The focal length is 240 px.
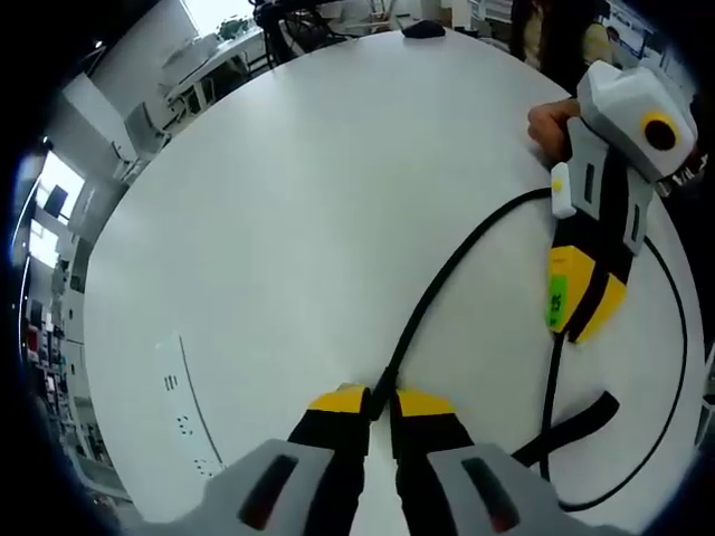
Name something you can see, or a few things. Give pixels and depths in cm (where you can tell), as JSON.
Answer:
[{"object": "strap", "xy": [577, 424]}, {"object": "white round table", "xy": [279, 201], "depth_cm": 17.3}, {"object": "black charging cable", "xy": [442, 276]}, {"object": "socket panel", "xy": [179, 402]}]

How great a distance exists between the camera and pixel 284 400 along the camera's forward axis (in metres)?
0.129

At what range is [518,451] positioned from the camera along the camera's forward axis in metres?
0.098

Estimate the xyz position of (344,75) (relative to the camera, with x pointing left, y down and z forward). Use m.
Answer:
(0.044, -0.269, 0.229)

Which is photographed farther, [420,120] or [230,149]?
[230,149]

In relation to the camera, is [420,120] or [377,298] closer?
[377,298]

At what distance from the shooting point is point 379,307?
0.139m

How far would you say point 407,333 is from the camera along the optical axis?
0.410 feet

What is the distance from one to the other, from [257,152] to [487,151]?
0.733ft

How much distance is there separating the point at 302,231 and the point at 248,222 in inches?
2.22

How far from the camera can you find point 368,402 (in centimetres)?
9.3

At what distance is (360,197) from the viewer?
0.533 feet

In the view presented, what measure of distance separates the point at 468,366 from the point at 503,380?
0.025 meters

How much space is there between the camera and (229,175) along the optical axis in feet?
0.649

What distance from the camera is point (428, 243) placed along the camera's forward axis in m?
0.146

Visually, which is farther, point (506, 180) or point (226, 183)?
point (226, 183)

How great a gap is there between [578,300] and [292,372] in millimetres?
174

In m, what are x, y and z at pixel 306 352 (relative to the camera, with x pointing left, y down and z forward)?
(0.044, 0.047, 0.137)
